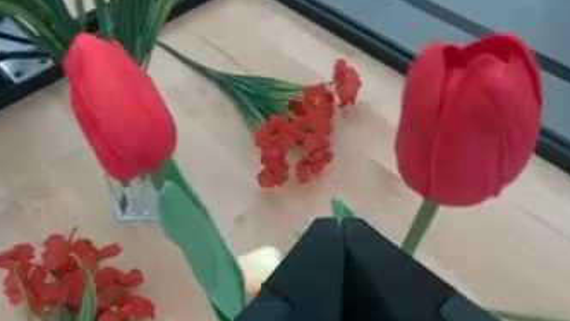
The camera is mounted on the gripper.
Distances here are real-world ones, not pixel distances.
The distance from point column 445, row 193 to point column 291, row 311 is 84 mm.
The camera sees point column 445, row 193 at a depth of 141 mm.
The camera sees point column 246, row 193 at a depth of 525 mm.
